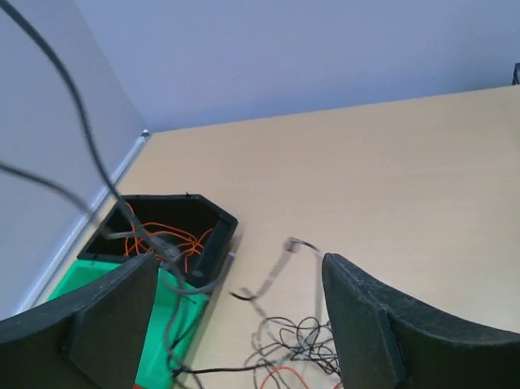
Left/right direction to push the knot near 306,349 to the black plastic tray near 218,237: left.
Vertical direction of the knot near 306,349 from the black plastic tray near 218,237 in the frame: down
